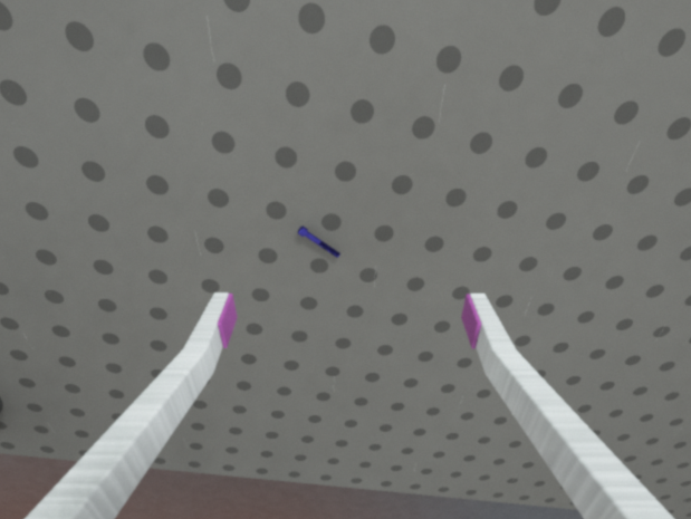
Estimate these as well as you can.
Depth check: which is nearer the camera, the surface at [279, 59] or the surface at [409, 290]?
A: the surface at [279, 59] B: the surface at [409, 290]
A
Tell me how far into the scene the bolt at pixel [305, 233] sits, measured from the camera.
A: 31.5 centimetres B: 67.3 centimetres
A
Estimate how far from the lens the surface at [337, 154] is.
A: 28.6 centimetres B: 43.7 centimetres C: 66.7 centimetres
A
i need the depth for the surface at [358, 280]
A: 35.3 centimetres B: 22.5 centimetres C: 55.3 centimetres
A
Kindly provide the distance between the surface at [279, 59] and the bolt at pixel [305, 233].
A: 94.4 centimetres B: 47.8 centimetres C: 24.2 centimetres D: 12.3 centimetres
D
